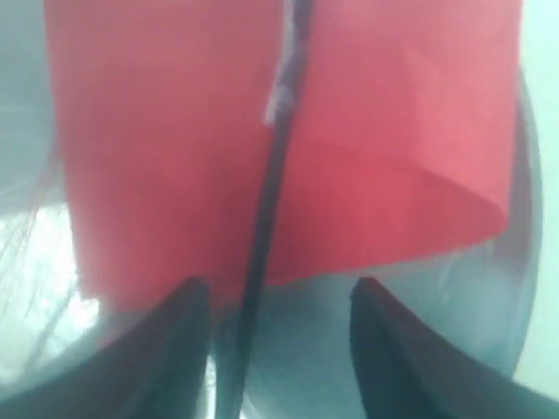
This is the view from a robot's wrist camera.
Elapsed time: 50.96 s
### Could you estimate how far pixel 343,398 is from the camera? Round it. Write numbers in words.
Sixteen centimetres

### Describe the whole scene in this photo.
A blurry close-up shows a flat red piece of material with a thin, dark, stick-like object running in front of it. Behind them is a pale grey-green, shiny surface with a curved edge on the right. Two dark gripper fingertips come in from the bottom of the view.

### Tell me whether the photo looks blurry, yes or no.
Yes, the photo looks blurry.

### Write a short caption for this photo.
A dark, thin rod crosses in front of a red sheet near two gripper fingertips.

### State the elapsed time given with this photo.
50.96 s

